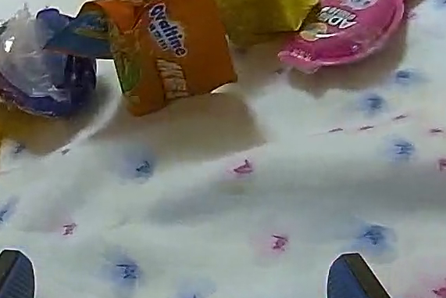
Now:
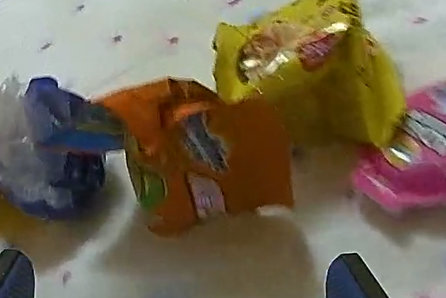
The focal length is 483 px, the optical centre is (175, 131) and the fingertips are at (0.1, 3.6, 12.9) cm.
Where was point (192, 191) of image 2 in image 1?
[160, 73]
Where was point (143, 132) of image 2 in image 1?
[122, 22]
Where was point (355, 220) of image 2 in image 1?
[284, 88]
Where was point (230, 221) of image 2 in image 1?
[191, 99]
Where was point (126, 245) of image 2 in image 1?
[111, 126]
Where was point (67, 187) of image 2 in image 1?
[67, 88]
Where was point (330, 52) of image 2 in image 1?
out of view
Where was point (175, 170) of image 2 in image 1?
[146, 55]
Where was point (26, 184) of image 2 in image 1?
[36, 83]
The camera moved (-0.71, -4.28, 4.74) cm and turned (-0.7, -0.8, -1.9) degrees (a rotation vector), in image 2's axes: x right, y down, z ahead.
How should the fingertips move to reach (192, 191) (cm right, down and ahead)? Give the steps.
Match in image 1: (160, 73)
Lens distortion: small
Without the rotation = (160, 73) rotated by (0.7, 0.8, 1.9) degrees = (169, 67)
Parallax in y = 67 - 191 = -124 px
Pixels from centre = 67 - 131 = -64 px
Depth = (focal length * move down - pixels from centre * move ahead) / parallax = (483 * (-4.28) - (-64) * 4.74) / (-124) = (-2067.24 - (-303.36)) / (-124) = -1763.88 / (-124) = 14.2 cm
Right of the camera = (x - centre x) * depth / focal length = (192 - 175) * 14.2 / 483 = 0.5 cm
Down from the camera = (y - centre y) * depth / focal length = (191 - 131) * 14.2 / 483 = 1.8 cm
From the fingertips = (right, down, depth) - fingertips = (0.5, 1.8, 14.2) - (0.1, 3.6, 12.9) = (0.4, -1.8, 1.3) cm
Between the fingers? no
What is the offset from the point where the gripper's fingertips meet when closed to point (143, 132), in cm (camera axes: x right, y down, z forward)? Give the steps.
Match in image 1: (122, 22)
Lens distortion: small
Without the rotation = (122, 22) rotated by (0.7, 0.8, 1.9) degrees = (132, 14)
Parallax in y = 14 - 132 = -118 px
Pixels from centre = 14 - 131 = -117 px
Depth = (focal length * move down - pixels from centre * move ahead) / parallax = (483 * (-4.28) - (-117) * 4.74) / (-118) = (-2067.24 - (-554.58)) / (-118) = -1512.66 / (-118) = 12.8 cm
Right of the camera = (x - centre x) * depth / focal length = (143 - 175) * 12.8 / 483 = -0.8 cm
Down from the camera = (y - centre y) * depth / focal length = (132 - 131) * 12.8 / 483 = 0.0 cm
From the fingertips = (right, down, depth) - fingertips = (-0.8, 0.0, 12.8) - (0.1, 3.6, 12.9) = (-0.9, -3.6, -0.1) cm
Between the fingers? no
